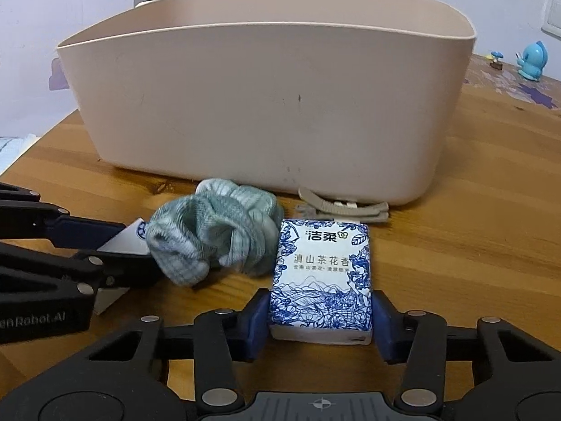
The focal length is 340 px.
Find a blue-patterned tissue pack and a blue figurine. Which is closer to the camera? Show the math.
Blue-patterned tissue pack: at (322, 275), depth ≈ 14.5 cm
Blue figurine: at (533, 59), depth ≈ 44.9 cm
Depths: 14.5 < 44.9
Answer: blue-patterned tissue pack
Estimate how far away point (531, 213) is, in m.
0.232
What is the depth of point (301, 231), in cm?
16.2
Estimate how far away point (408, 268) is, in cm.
19.4
